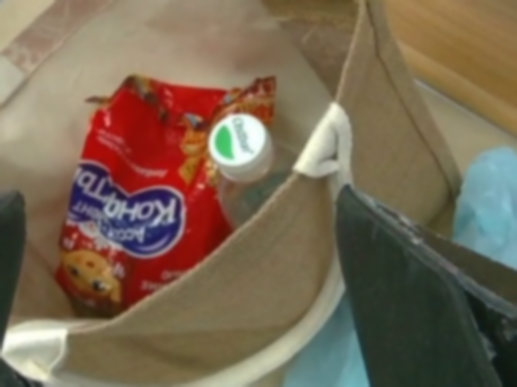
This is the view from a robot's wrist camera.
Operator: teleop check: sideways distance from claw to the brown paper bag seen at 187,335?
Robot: Right: 3mm
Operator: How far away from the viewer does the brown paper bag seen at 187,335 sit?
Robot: ~317mm
